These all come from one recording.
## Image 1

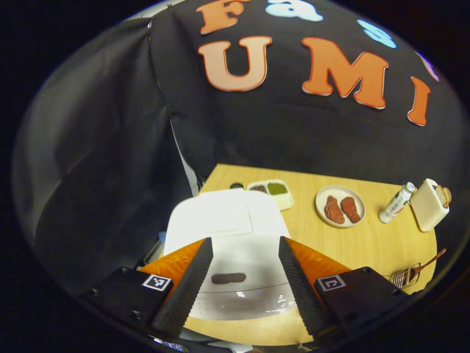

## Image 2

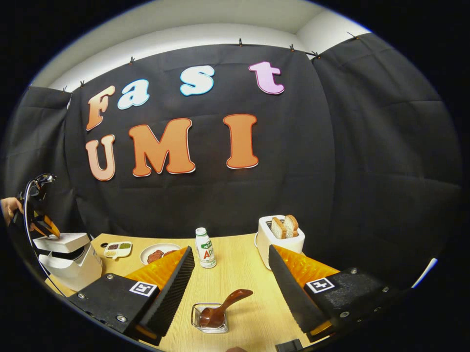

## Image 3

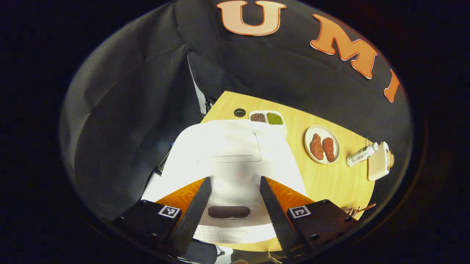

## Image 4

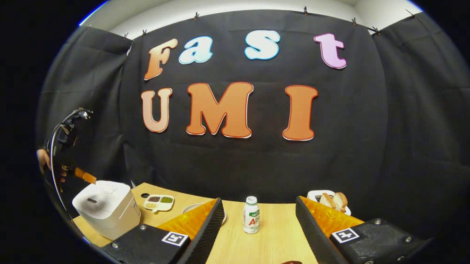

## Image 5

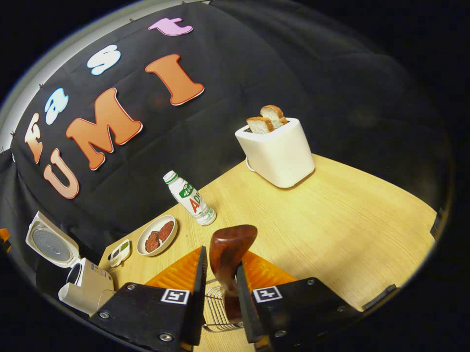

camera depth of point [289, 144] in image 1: 0.658m.
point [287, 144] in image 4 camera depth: 0.694m.
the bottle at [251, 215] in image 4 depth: 0.433m.
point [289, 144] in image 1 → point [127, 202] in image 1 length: 0.835m.
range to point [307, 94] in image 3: 0.497m.
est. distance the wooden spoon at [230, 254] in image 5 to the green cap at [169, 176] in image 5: 0.313m.
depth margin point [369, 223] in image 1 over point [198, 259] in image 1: 0.274m.
